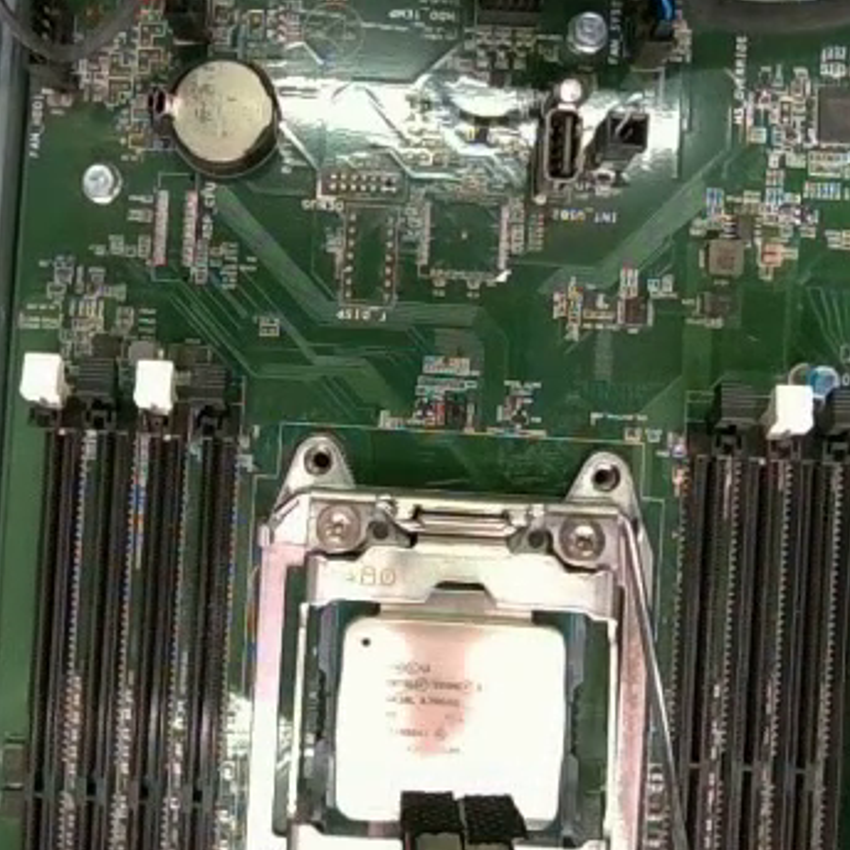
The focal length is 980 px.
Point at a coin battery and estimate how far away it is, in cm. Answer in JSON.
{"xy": [218, 114], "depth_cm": 18.8}
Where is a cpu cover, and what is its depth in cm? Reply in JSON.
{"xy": [300, 705], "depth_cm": 18.9}
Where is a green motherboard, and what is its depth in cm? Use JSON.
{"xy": [411, 285], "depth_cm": 19.3}
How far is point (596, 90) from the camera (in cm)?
19.3
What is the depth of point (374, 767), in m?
0.182
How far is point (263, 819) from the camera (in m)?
0.189
